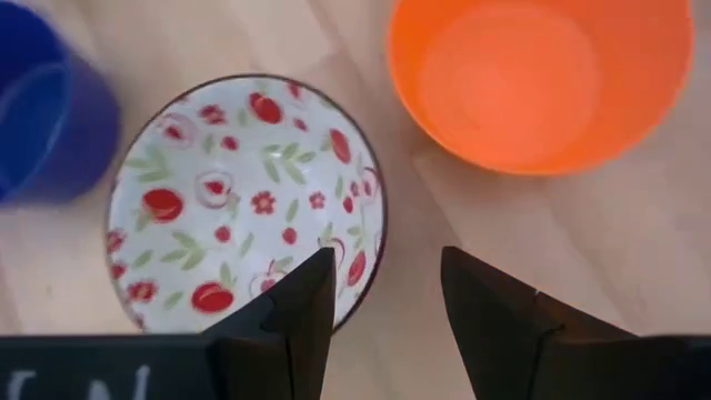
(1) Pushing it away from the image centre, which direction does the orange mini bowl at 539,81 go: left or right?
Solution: Right.
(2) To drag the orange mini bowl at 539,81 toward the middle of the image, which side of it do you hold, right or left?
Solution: Left.
